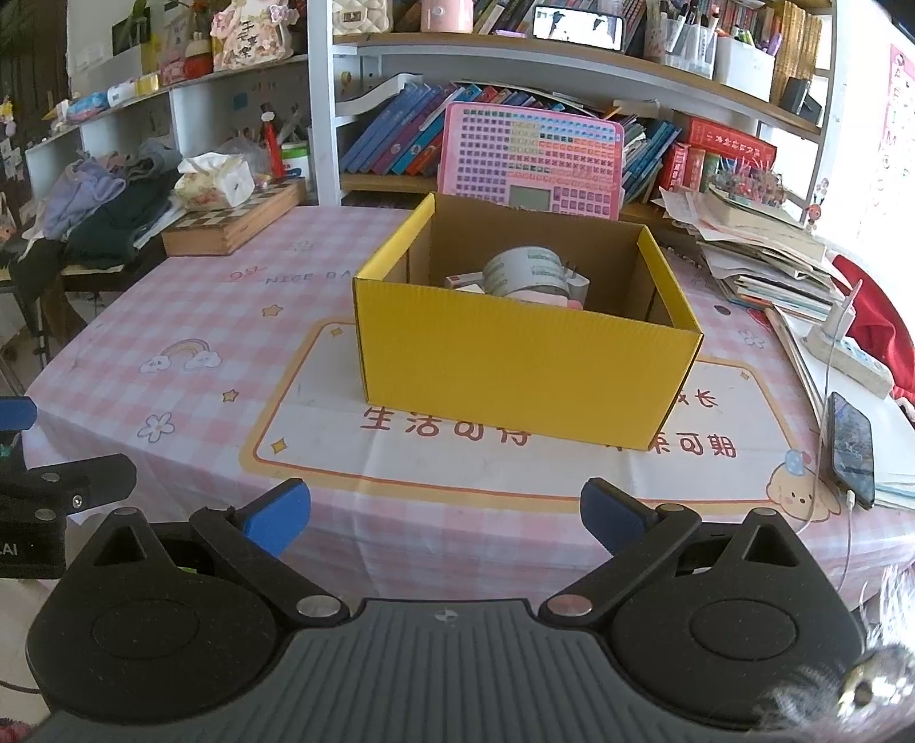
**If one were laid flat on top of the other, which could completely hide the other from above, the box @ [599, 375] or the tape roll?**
the box

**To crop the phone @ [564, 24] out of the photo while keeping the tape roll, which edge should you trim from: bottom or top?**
top

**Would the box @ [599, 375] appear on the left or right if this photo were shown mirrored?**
left

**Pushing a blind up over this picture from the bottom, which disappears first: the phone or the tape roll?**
the tape roll

